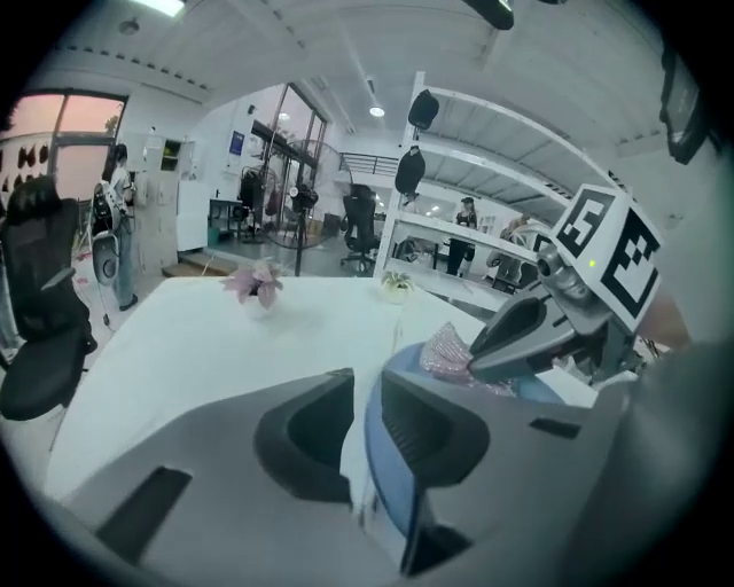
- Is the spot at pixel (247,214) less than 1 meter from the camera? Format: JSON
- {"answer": false}
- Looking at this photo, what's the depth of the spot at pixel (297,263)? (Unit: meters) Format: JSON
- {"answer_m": 1.323}
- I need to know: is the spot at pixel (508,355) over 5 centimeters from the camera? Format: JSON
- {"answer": true}
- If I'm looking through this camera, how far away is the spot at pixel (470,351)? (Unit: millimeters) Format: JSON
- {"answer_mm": 157}
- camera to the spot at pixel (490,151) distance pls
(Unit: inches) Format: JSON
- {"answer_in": 42.6}
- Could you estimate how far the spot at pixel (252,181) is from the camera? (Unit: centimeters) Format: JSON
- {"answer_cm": 282.8}
